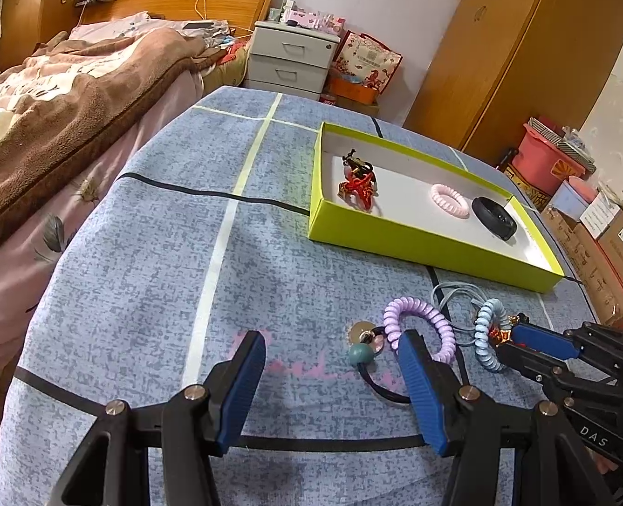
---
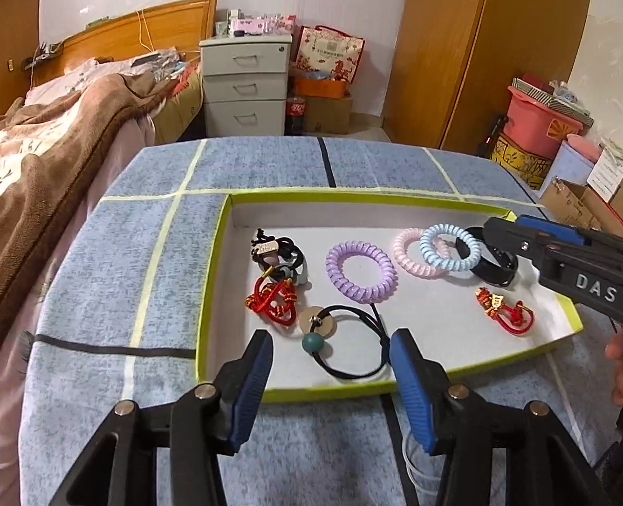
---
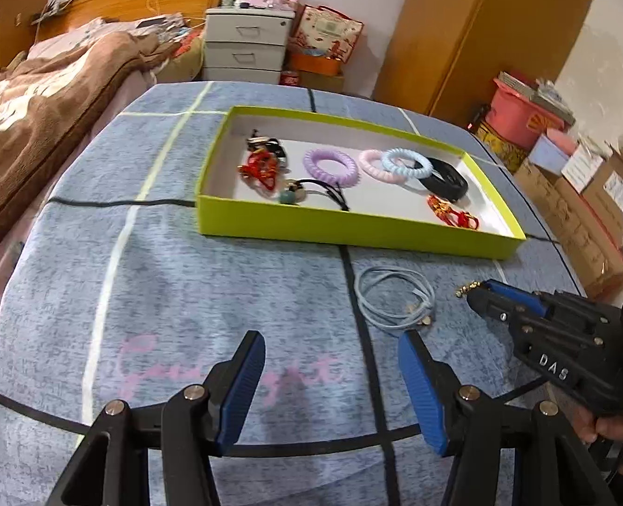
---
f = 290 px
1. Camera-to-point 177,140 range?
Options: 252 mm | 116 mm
252 mm
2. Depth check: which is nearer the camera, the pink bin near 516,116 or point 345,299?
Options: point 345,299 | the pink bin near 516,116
point 345,299
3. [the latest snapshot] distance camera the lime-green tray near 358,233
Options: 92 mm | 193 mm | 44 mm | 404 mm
193 mm
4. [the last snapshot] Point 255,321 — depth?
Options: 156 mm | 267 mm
156 mm
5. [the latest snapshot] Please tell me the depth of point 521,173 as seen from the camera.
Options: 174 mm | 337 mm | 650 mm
650 mm
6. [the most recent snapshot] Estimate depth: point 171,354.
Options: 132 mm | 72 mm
132 mm
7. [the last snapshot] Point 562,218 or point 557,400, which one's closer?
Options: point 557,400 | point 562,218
point 557,400
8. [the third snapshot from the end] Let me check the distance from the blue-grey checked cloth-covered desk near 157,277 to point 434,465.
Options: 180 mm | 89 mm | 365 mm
180 mm
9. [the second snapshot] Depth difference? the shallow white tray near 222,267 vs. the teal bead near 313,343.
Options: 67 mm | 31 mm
31 mm
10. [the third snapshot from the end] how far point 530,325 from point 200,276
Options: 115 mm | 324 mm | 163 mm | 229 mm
229 mm
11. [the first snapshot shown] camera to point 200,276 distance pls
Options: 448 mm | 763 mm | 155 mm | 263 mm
155 mm
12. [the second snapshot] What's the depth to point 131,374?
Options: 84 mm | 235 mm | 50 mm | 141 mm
141 mm
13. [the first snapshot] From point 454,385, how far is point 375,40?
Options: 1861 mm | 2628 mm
1861 mm
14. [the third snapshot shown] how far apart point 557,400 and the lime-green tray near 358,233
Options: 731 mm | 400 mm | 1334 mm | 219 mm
219 mm
